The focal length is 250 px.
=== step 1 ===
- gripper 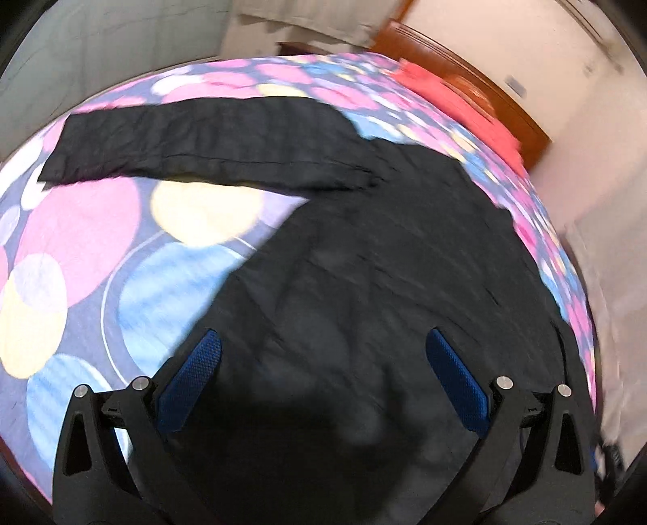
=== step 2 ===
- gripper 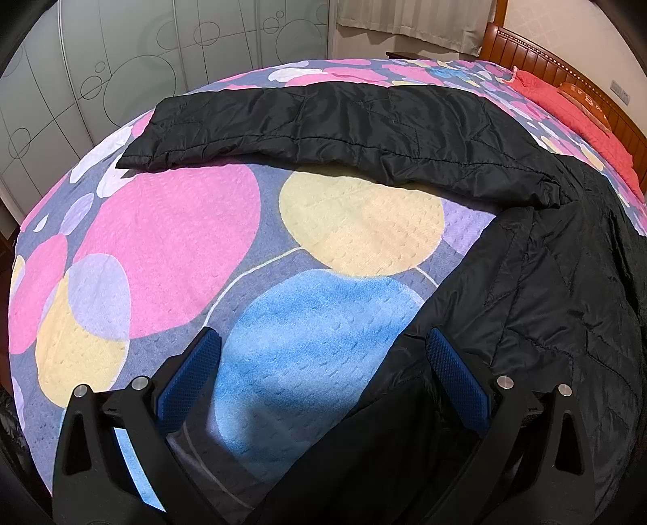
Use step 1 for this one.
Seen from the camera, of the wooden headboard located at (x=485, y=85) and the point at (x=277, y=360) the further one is the wooden headboard located at (x=485, y=85).
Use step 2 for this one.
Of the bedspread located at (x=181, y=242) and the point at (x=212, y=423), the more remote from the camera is the bedspread located at (x=181, y=242).
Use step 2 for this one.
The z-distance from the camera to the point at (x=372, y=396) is 10 centimeters.
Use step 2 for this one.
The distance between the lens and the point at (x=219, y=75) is 136 centimeters.
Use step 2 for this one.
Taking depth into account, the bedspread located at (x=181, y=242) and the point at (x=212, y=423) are 11 centimeters apart.
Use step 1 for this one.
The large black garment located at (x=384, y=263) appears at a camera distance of 21 centimeters.
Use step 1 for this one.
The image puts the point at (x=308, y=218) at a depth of 21 centimeters.
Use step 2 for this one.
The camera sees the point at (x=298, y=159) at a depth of 17 centimeters.
